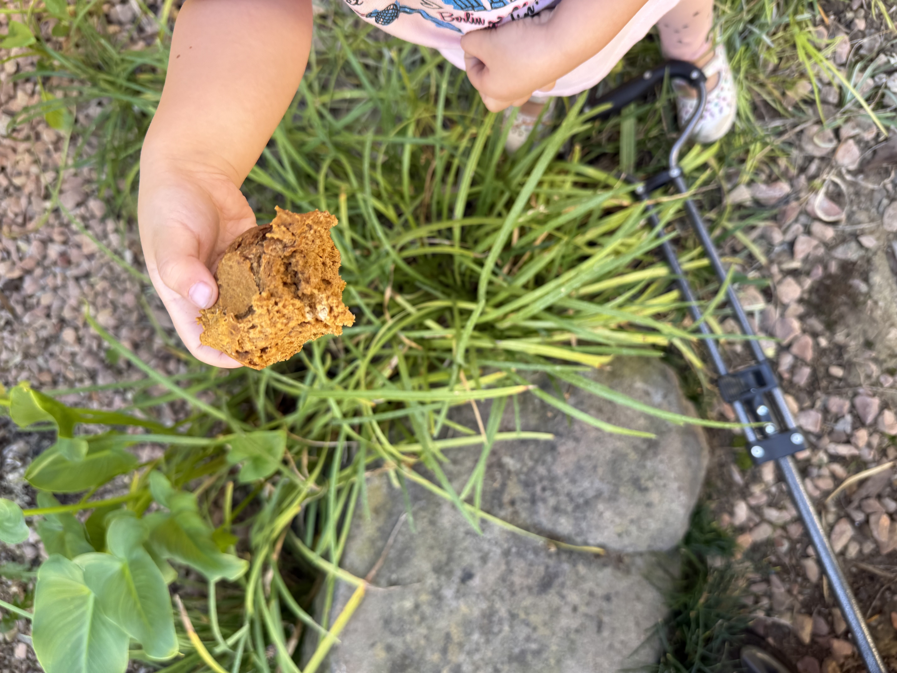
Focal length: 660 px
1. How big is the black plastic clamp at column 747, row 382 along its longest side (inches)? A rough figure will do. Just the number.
2
